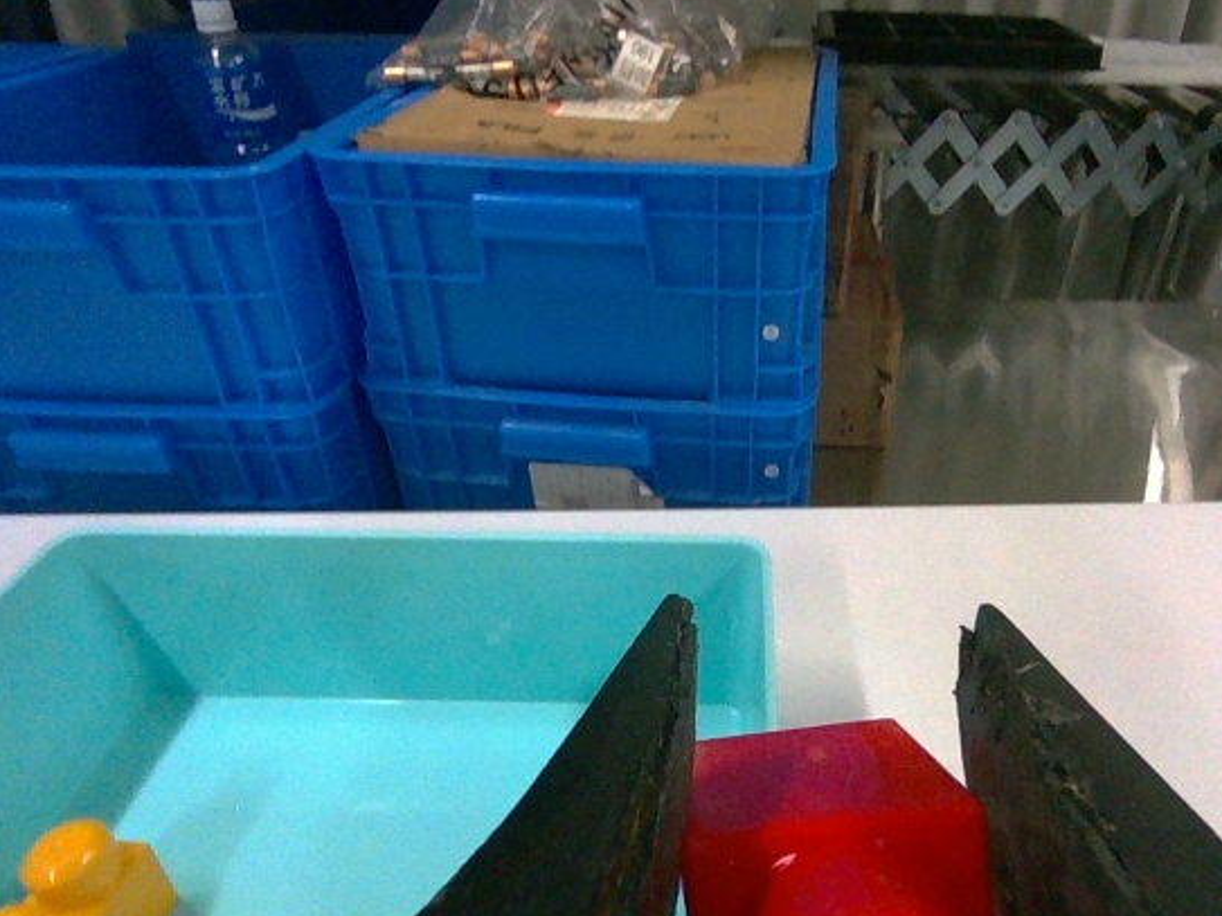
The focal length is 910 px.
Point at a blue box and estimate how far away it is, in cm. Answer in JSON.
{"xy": [640, 280], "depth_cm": 56.3}
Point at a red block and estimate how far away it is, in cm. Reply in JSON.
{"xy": [831, 842], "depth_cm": 8.5}
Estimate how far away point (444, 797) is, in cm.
39.6
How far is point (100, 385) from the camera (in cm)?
58.3
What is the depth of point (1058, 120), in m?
1.408
